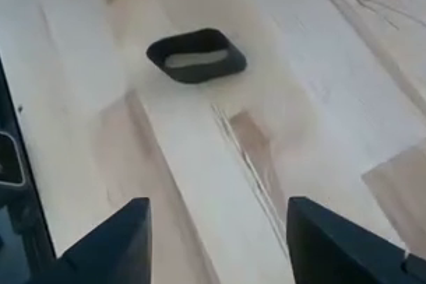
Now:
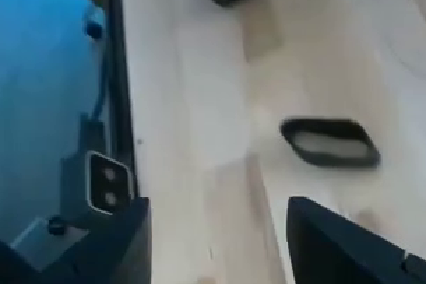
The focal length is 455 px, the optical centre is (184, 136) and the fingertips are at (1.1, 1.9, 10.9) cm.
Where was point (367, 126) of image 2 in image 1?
[226, 31]
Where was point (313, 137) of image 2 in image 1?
[182, 57]
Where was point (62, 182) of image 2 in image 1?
out of view
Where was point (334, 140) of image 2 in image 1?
[202, 54]
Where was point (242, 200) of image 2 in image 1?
[129, 135]
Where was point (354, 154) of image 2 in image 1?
[218, 58]
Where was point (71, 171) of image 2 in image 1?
out of view
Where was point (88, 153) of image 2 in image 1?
out of view
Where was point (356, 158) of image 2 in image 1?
[221, 61]
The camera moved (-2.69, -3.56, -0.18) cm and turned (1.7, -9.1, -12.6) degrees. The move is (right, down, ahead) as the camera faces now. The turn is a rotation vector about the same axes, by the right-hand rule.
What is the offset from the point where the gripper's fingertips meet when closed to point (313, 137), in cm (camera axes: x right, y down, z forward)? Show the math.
In image 1: (182, 57)
Lens distortion: small
With the camera's turn undone = (182, 57) rotated by (-1.7, 9.1, 12.6) degrees = (270, 79)
Parallax in y = 79 - 137 = -58 px
Pixels from centre = 79 - 136 = -57 px
Depth = (focal length · move down - pixels from centre · move ahead) / parallax = (455 · (-3.56) - (-57) · (-0.18)) / (-58) = (-1619.8 - 10.26) / (-58) = -1630.06 / (-58) = 28.1 cm
Right of the camera = (x - centre x) · depth / focal length = (313 - 184) · 28.1 / 455 = 8.0 cm
Down from the camera = (y - centre y) · depth / focal length = (137 - 136) · 28.1 / 455 = 0.1 cm
Offset = (right, down, depth) - fingertips = (8.0, 0.1, 28.1) - (1.1, 1.9, 10.9) = (6.9, -1.8, 17.2) cm
Would closing now pinch that exact spot? no
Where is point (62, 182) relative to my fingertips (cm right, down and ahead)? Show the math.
In image 1: out of view, so can't triangulate
Depth by eye ≈ 30.2 cm
Right of the camera = (x - centre x) · depth / focal length = (62 - 184) · 30.2 / 455 = -8.1 cm
Down from the camera = (y - centre y) · depth / focal length = (182 - 136) · 30.2 / 455 = 3.1 cm
Offset = (right, down, depth) - fingertips = (-8.1, 3.1, 30.2) - (1.1, 1.9, 10.9) = (-9.2, 1.2, 19.3) cm
Would closing now pinch that exact spot? no
